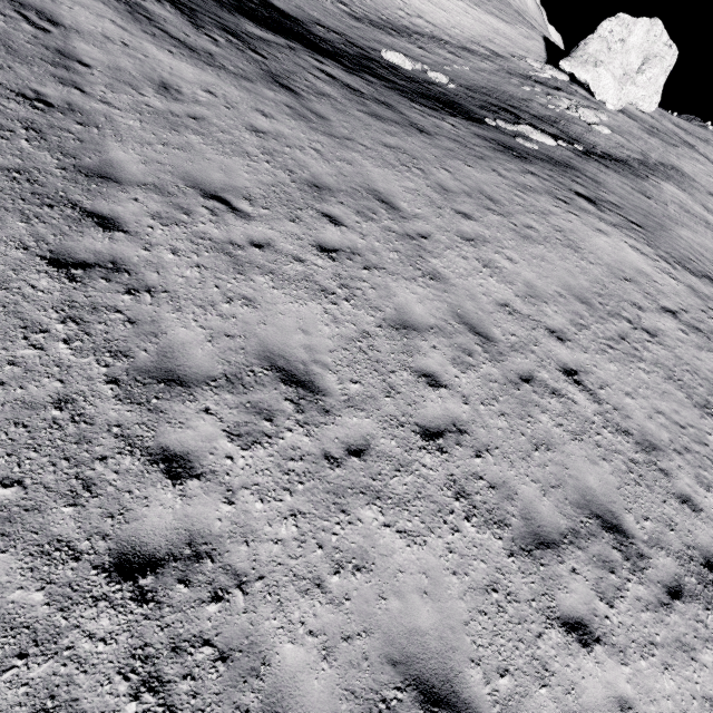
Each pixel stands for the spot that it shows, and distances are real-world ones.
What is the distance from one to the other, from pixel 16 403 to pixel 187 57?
409 inches

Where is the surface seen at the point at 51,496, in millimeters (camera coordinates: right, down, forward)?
(-3090, 1418, 3615)

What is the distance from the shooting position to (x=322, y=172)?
873 centimetres

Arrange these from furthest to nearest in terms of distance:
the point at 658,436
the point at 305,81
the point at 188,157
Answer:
the point at 305,81, the point at 658,436, the point at 188,157

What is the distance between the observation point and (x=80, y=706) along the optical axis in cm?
298

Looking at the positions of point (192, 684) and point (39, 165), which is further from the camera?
point (39, 165)

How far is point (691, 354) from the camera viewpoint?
33.3ft

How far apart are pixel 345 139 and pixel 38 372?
944cm

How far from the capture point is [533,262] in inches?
385

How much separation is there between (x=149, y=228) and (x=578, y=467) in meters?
8.60

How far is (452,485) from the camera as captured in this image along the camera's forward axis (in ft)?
17.8

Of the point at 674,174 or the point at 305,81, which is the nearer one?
the point at 305,81

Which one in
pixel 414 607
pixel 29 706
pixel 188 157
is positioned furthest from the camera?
pixel 188 157

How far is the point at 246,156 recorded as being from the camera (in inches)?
314

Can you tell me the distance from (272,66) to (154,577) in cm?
1432

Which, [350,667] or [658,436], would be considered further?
[658,436]

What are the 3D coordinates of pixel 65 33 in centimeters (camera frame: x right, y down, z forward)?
(-665, -736, 814)

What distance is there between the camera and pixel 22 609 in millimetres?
3137

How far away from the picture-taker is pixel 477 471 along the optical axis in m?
5.70

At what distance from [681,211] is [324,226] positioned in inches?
864

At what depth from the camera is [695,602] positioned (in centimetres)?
594

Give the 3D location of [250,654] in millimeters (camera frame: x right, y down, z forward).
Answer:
(-1068, 2993, 3580)

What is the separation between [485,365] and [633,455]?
354cm
